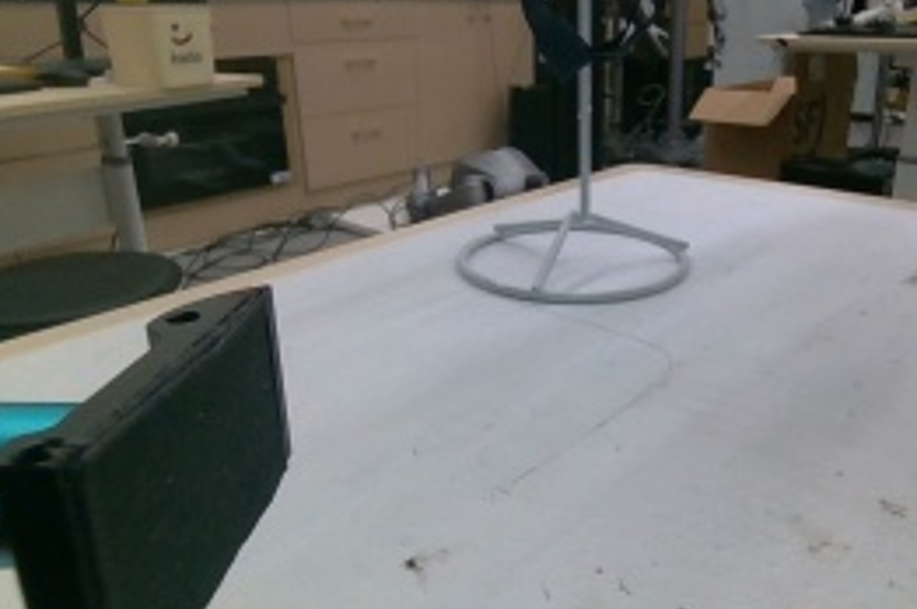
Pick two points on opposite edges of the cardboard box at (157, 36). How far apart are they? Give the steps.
True size ~ 14.6 cm
Edges: (157, 5), (157, 85)
Apparent size = 85 - 5 = 80 px
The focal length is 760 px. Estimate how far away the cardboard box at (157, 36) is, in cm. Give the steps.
Depth = focal length * true size / apparent size = 760 * 14.6 / 80 = 138.7 cm
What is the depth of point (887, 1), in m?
2.27
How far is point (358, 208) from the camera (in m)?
2.96
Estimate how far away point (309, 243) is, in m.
2.59
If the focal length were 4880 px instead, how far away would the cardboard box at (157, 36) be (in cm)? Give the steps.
Depth = focal length * true size / apparent size = 4880 * 14.6 / 80 = 890.6 cm
